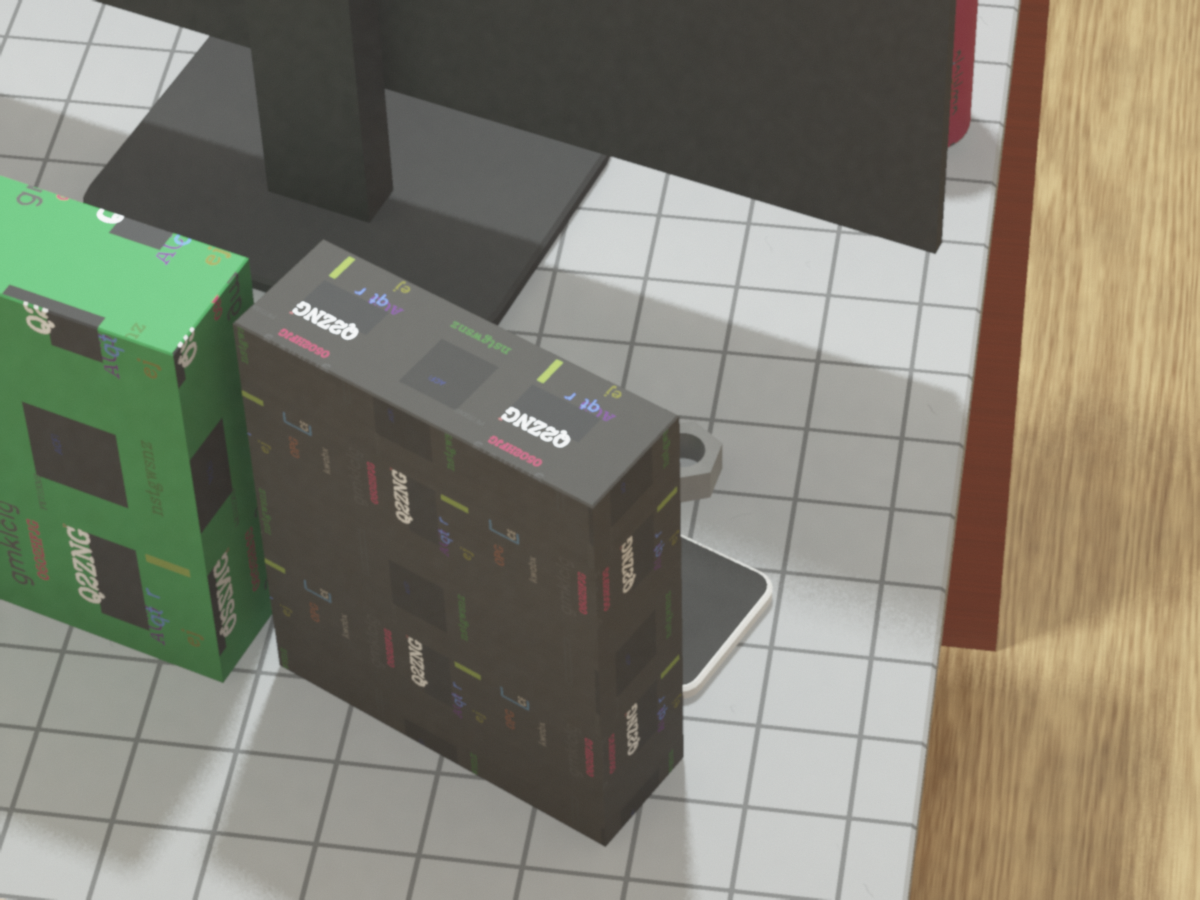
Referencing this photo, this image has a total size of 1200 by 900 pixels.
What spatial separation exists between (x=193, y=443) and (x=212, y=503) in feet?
0.14

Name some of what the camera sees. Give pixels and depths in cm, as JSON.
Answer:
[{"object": "box", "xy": [468, 537], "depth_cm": 146.7}]

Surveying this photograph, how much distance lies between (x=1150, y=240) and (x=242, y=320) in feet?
5.22

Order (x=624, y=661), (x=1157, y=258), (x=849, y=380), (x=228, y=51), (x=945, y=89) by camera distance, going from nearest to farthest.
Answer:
(x=624, y=661) < (x=945, y=89) < (x=849, y=380) < (x=228, y=51) < (x=1157, y=258)

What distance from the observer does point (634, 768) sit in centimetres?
154.5

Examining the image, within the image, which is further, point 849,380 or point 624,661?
point 849,380

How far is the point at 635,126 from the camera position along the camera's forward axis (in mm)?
1710

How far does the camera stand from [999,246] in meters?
2.38

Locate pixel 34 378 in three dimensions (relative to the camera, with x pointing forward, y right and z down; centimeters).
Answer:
(152.5, -22.8, -2.9)

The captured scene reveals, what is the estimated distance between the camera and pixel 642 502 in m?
1.44

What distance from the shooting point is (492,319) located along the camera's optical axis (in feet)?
5.75

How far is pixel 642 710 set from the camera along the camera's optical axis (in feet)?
5.00

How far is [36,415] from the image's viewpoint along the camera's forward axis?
1543mm

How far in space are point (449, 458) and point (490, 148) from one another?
1.375ft

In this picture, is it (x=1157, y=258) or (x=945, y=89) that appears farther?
(x=1157, y=258)

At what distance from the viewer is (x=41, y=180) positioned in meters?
1.84

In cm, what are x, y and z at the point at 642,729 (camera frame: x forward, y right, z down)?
(153.4, 1.7, 11.3)

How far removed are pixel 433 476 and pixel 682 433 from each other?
0.845 feet
